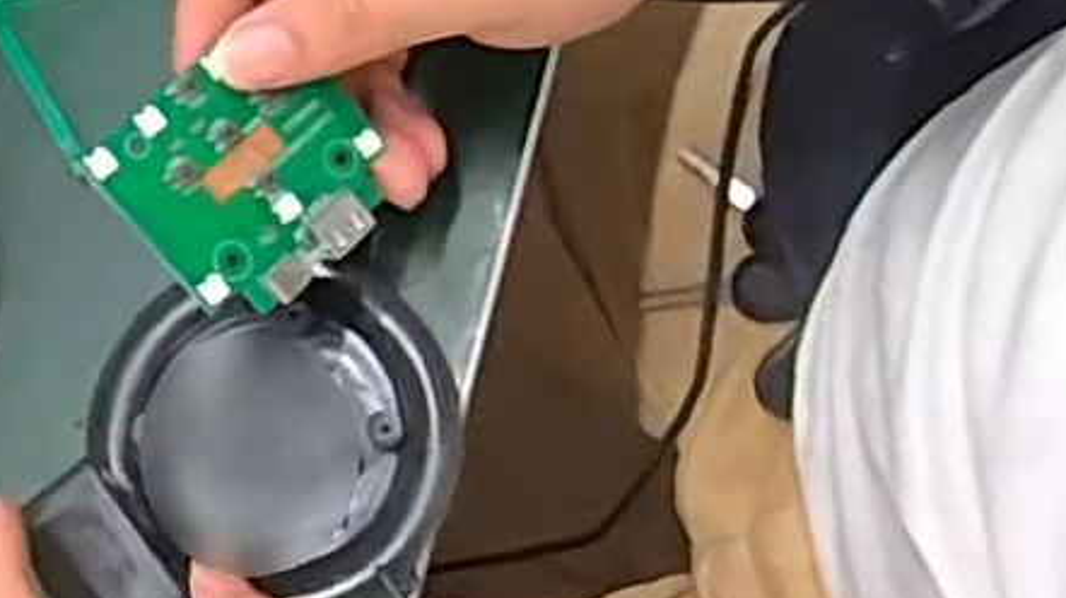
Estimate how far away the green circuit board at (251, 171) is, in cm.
32.9
